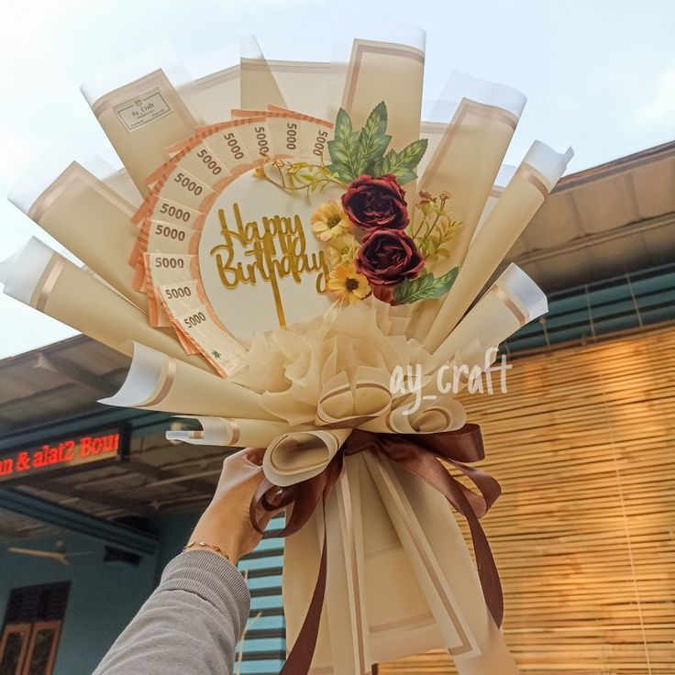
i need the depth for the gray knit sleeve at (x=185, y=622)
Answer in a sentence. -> Relative to the camera, the gray knit sleeve at (x=185, y=622) sits at a depth of 89.9 centimeters.
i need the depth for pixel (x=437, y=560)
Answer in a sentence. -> Relative to the camera, pixel (x=437, y=560) sits at a depth of 98.4 centimeters.
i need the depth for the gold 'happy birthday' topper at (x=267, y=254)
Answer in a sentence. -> Relative to the camera, the gold 'happy birthday' topper at (x=267, y=254) sits at a depth of 105.9 centimeters.
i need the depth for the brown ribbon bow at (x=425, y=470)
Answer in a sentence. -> Relative to the camera, the brown ribbon bow at (x=425, y=470) sits at a depth of 97.8 centimeters.
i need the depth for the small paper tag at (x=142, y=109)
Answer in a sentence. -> Relative to the camera, the small paper tag at (x=142, y=109) sits at a depth of 106.3 centimeters.
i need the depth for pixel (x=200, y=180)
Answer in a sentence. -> Relative to the camera, pixel (x=200, y=180) sits at a depth of 106.5 centimeters.
